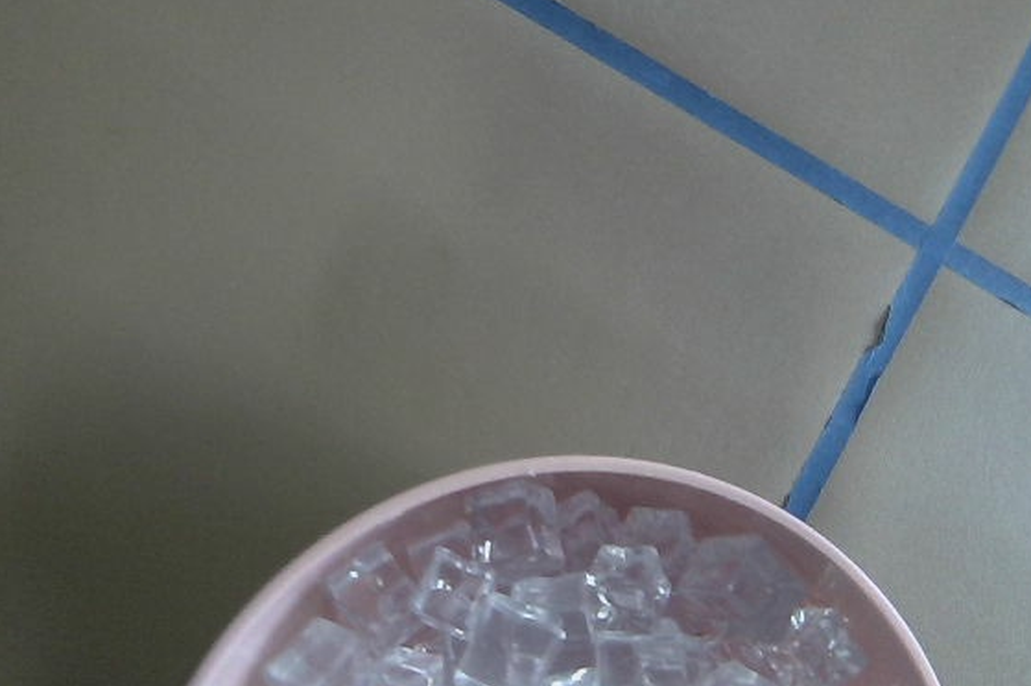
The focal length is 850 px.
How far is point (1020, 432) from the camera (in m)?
0.320
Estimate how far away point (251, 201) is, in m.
0.291
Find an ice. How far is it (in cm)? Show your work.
Pixel: (631, 583)
Edge pixels: (630, 546), (630, 631)
Size in the image = 631 - 546 = 85 px
Real size ≈ 2.3 cm
Depth = focal length · real size / size in the image = 850 · 2.3 / 85 = 23.0 cm
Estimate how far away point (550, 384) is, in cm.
30.2
